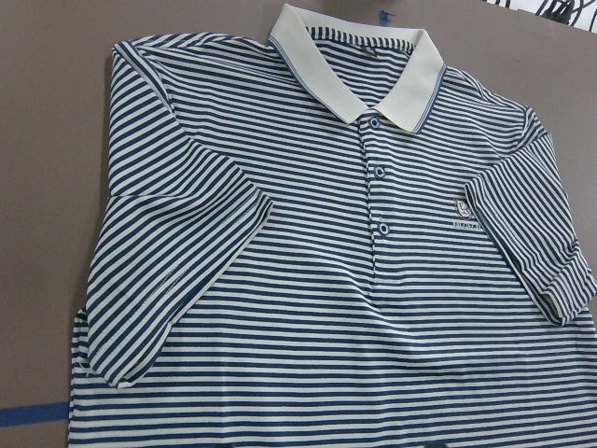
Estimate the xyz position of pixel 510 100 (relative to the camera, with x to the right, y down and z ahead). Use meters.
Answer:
(0.238, -0.142, 0.488)

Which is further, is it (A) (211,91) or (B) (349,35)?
(B) (349,35)

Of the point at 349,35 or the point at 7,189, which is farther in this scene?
the point at 349,35

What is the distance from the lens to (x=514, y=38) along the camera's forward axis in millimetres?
521

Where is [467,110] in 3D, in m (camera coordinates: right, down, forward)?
(0.175, -0.120, 0.448)

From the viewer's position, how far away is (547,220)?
0.432m

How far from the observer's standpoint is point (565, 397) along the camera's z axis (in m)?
0.391

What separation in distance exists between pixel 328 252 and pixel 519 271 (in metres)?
0.200

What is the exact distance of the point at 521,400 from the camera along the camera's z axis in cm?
37.2

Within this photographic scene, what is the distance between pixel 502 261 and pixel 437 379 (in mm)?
135

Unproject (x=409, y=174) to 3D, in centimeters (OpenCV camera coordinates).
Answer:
(10.0, -4.8, 39.6)

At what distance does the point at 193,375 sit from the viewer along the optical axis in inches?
11.06

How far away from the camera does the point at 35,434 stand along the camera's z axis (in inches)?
9.66

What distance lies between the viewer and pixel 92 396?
25.8 centimetres

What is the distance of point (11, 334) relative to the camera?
10.04 inches

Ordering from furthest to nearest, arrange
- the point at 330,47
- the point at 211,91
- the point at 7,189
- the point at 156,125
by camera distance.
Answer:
the point at 330,47 > the point at 211,91 > the point at 156,125 > the point at 7,189

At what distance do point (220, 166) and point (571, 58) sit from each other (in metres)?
0.500

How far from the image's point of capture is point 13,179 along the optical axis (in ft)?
0.910

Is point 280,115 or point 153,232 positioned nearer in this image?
point 153,232

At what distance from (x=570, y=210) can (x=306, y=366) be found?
0.358m

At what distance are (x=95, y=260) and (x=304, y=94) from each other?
217 mm

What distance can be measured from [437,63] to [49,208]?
1.220ft

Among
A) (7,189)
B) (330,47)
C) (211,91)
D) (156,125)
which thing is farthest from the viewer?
(330,47)
